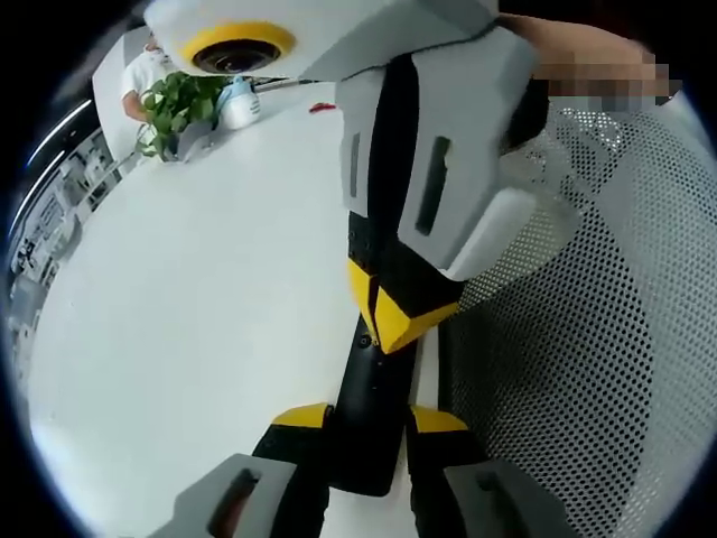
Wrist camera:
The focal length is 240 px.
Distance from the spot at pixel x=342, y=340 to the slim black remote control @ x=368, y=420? Approximately 0.057 metres.
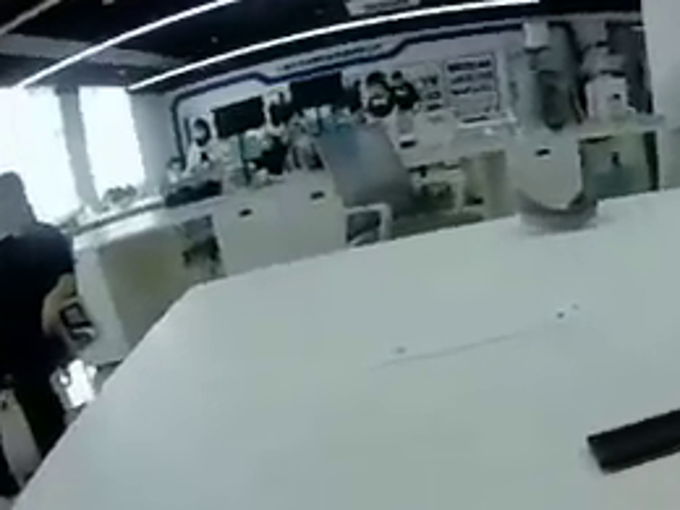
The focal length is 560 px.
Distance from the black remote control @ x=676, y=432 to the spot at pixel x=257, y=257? Approximately 2.663 metres.
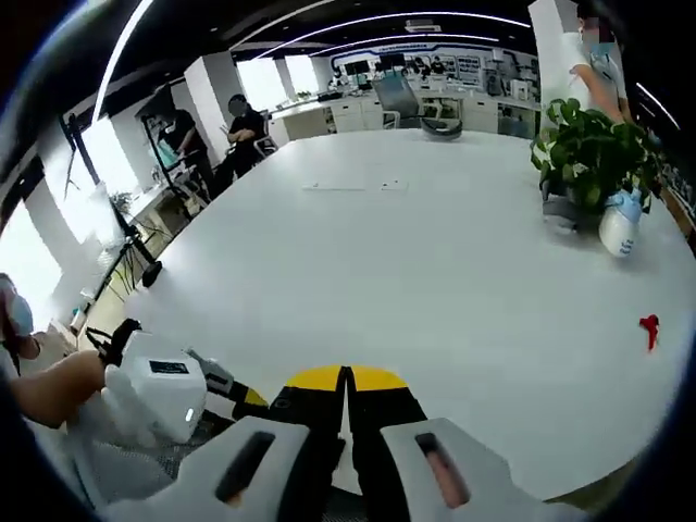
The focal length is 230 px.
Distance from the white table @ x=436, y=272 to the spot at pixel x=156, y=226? Approximately 3.312 metres.
